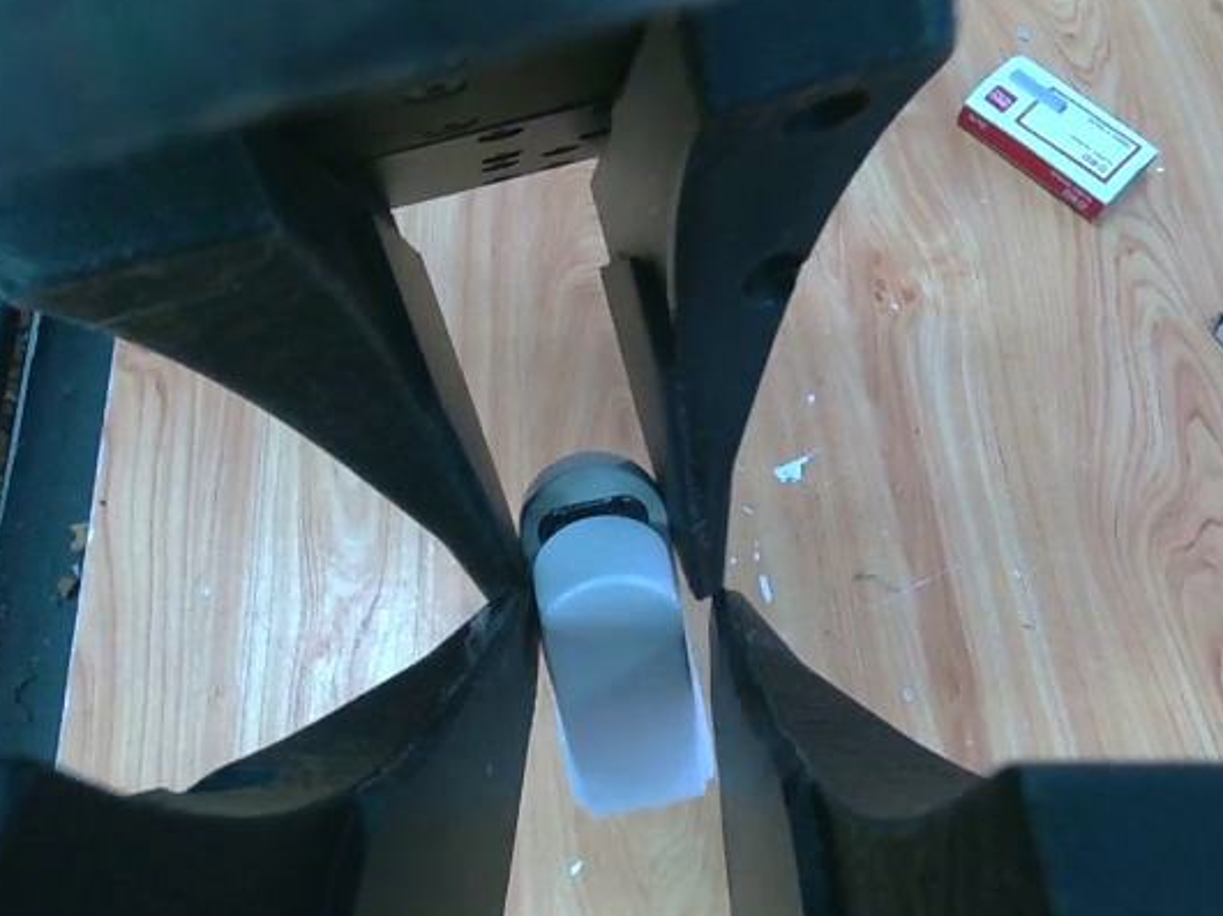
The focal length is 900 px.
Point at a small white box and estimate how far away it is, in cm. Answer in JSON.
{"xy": [1085, 155], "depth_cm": 34.1}
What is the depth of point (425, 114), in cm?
9.3
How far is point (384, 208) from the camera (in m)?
0.12
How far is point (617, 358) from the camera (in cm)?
31.3
